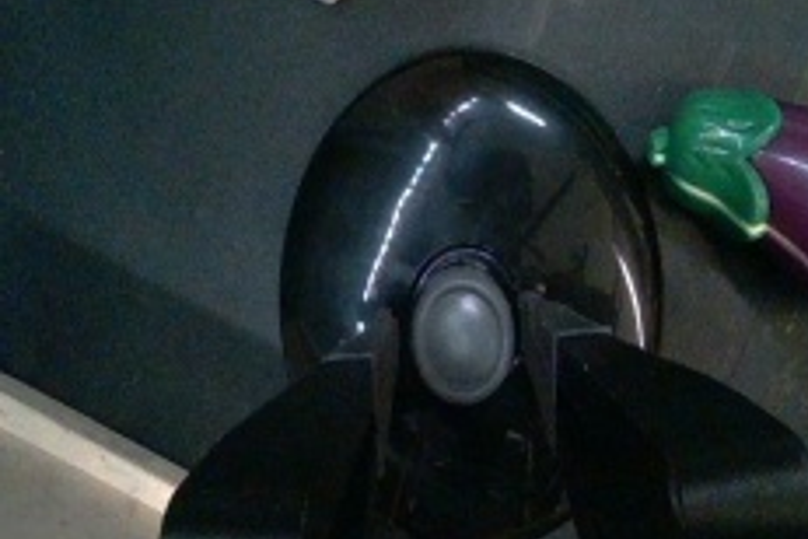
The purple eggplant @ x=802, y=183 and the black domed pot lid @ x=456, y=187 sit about 84 millimetres from each other.
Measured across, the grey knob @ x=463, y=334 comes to 25 millimetres.
